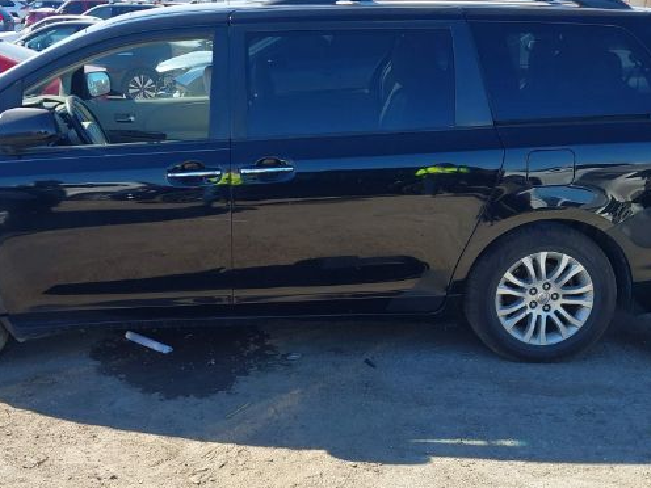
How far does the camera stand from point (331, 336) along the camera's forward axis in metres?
4.95

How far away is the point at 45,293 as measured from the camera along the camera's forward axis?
4.30 meters

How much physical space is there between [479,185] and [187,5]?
2032 millimetres

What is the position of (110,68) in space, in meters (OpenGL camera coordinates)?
(-1.36, 1.11, -5.28)

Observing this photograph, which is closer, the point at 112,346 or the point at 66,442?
the point at 66,442

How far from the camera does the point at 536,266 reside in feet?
14.8

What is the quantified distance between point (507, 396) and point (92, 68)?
317 cm

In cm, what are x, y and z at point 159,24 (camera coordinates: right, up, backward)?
(-86, 114, -433)

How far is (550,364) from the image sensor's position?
15.2ft

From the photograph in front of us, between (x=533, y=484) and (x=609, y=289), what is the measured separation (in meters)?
1.43

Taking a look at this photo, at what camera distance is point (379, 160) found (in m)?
4.26

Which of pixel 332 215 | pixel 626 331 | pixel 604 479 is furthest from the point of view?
pixel 626 331

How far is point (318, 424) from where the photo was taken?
3973mm

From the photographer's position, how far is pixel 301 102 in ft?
14.1

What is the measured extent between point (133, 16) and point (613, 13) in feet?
8.59

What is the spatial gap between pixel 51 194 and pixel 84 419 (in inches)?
43.8

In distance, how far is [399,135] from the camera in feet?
14.2

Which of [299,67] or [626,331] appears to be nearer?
[299,67]

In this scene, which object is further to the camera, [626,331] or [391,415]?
[626,331]

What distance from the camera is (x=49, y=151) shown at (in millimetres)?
4203

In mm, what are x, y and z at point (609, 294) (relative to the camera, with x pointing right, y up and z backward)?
(1518, -269, -4574)

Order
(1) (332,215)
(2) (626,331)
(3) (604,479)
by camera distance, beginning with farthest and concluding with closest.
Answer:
(2) (626,331) > (1) (332,215) > (3) (604,479)

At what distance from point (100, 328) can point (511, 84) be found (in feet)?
8.68
